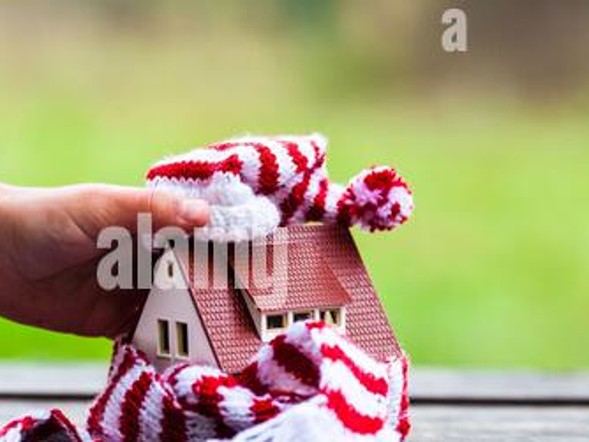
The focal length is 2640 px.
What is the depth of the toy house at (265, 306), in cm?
110.9
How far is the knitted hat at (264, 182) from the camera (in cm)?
111.5
